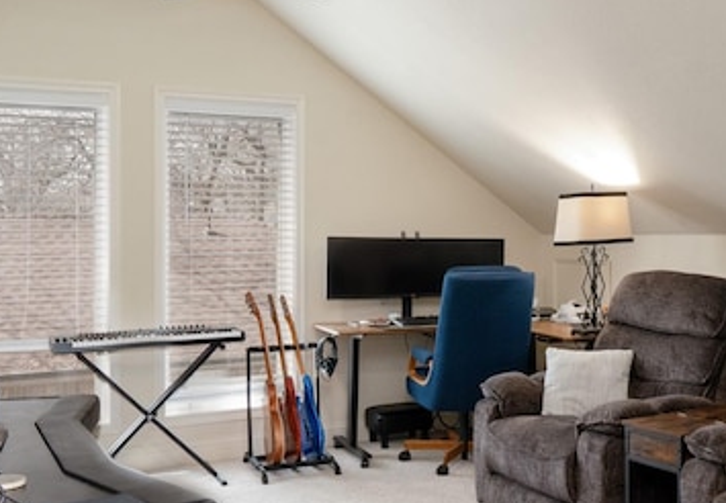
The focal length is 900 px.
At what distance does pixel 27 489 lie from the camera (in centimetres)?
201

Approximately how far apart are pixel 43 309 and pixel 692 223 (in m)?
3.56

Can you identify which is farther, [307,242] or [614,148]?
[307,242]

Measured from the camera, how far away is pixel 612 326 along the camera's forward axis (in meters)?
4.45

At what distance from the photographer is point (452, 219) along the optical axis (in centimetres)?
603

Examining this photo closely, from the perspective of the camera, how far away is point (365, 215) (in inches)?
229

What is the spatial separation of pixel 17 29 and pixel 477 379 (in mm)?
3061

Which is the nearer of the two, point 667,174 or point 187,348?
point 667,174

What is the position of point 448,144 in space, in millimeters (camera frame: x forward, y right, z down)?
(5815, 558, -694)

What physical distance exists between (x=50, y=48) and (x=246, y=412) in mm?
2302

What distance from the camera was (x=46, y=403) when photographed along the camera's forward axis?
302cm

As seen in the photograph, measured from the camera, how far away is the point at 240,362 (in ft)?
18.6

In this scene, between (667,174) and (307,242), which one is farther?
(307,242)

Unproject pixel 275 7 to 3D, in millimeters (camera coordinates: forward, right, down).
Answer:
(5489, -513, -1456)

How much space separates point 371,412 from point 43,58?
2.75m

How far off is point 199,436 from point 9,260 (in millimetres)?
1425

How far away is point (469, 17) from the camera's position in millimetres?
4204

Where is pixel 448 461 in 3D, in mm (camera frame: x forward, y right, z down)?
(5055, 485, 1177)

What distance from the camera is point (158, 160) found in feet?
17.6

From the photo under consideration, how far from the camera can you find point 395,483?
189 inches

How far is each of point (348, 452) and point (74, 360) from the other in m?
1.63
